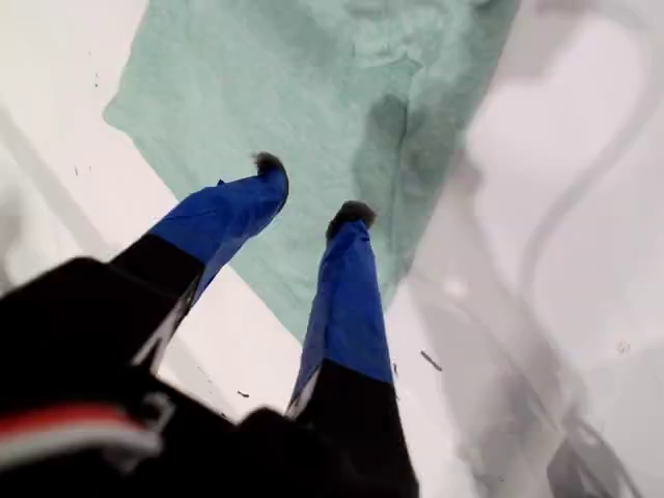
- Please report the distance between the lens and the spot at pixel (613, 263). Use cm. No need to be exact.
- The camera sees the spot at pixel (613, 263) at a depth of 26 centimeters.
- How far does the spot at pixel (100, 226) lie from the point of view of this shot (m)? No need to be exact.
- From the lens, the spot at pixel (100, 226) is about 0.44 meters away.
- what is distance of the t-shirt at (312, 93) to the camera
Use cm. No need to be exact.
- From the viewpoint of this photo, the t-shirt at (312, 93) is 31 centimeters away.
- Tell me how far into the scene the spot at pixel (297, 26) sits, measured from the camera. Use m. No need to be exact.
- The depth of the spot at pixel (297, 26) is 0.31 meters.
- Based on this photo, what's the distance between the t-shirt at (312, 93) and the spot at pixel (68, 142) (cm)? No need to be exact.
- A straight line from the t-shirt at (312, 93) to the spot at pixel (68, 142) would be 24 centimeters long.
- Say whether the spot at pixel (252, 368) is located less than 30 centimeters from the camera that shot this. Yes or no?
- no
